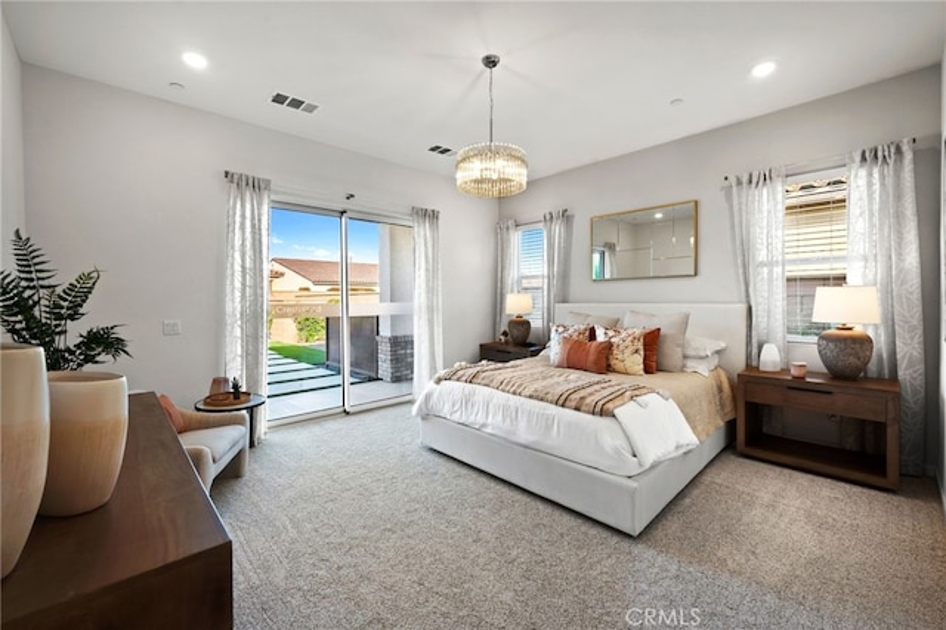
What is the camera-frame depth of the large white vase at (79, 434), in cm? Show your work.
Opposite edges: (86, 371), (78, 515)
True size across the line of sight ≈ 24.8 cm
Apparent size = √((86 − 78)² + (515 − 371)²) = 144 px
Focal length ≈ 430 px
Depth = focal length × true size ÷ apparent size = 430 × 24.8 ÷ 144 = 74.1 cm
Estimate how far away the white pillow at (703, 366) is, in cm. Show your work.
Opposite edges: (683, 368), (718, 364)
True size across the line of sight ≈ 30.6 cm
Apparent size = √((718 − 683)² + (368 − 364)²) = 35 px
Depth = focal length × true size ÷ apparent size = 430 × 30.6 ÷ 35 = 375.9 cm
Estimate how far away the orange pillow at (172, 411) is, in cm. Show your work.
Opposite edges: (160, 394), (181, 431)
True size across the line of sight ≈ 27.9 cm
Apparent size = √((181 − 160)² + (431 − 394)²) = 43 px
Depth = focal length × true size ÷ apparent size = 430 × 27.9 ÷ 43 = 279.0 cm
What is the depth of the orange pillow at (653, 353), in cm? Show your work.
Opposite edges: (652, 328), (649, 374)
True size across the line of sight ≈ 39.4 cm
Apparent size = √((652 − 649)² + (374 − 328)²) = 46 px
Depth = focal length × true size ÷ apparent size = 430 × 39.4 ÷ 46 = 368.3 cm
